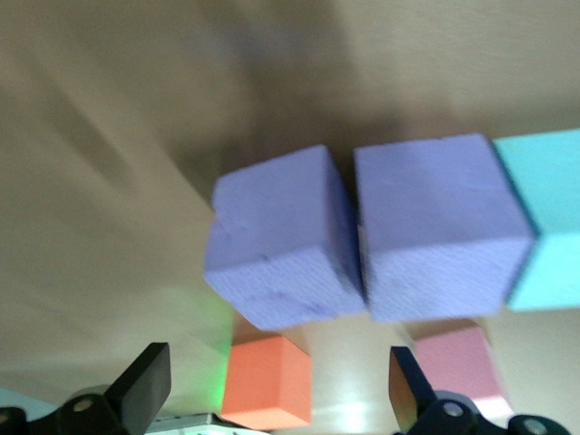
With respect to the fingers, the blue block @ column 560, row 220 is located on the right.
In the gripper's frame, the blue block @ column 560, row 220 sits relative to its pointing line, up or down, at 65 millimetres up.
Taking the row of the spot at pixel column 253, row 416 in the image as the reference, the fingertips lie above it.
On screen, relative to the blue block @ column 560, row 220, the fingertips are lower.
